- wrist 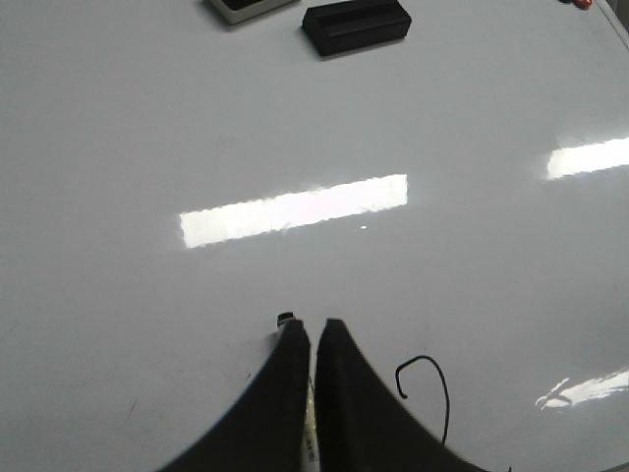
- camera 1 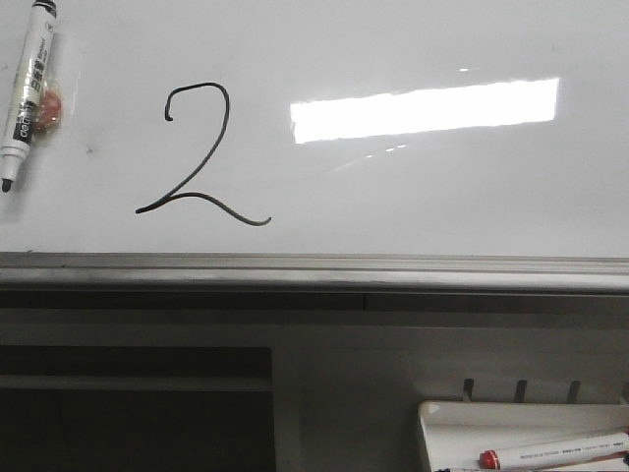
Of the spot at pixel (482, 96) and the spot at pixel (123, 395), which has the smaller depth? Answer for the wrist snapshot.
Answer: the spot at pixel (123, 395)
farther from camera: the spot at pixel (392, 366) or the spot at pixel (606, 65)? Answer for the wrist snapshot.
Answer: the spot at pixel (606, 65)
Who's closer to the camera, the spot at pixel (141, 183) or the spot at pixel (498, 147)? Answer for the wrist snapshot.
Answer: the spot at pixel (141, 183)
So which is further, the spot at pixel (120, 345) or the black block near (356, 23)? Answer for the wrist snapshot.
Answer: the black block near (356, 23)
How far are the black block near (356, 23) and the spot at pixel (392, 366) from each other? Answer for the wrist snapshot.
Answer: about 37.0 cm
